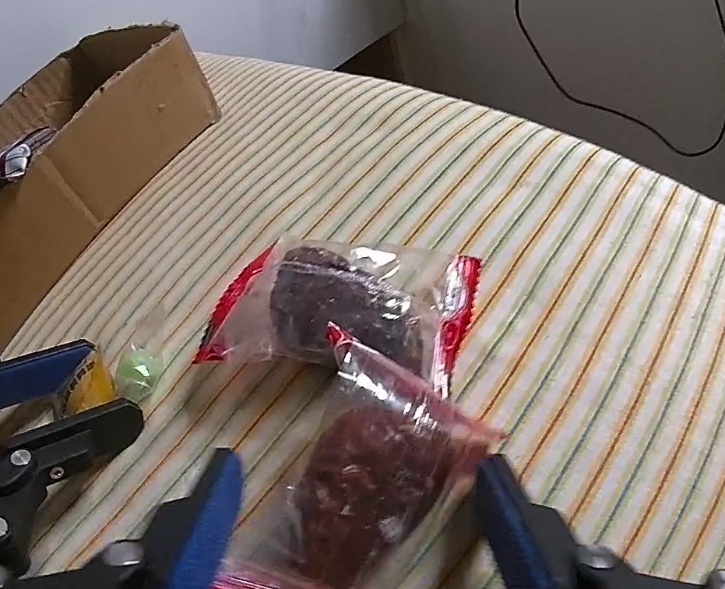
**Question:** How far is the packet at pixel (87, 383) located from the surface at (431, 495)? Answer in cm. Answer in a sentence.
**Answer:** That's roughly 12.5 centimetres.

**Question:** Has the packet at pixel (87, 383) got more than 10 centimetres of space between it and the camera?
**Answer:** yes

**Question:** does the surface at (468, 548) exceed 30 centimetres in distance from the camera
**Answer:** no

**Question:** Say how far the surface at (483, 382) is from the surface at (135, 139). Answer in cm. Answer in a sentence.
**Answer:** I'd say 20.2 centimetres.

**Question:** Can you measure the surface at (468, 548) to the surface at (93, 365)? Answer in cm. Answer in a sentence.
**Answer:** My estimate is 13.9 centimetres.

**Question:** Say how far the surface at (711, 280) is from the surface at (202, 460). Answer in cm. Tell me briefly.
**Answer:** Approximately 18.3 centimetres.

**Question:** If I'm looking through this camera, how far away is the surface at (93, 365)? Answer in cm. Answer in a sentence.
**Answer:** It's about 15.3 centimetres away.

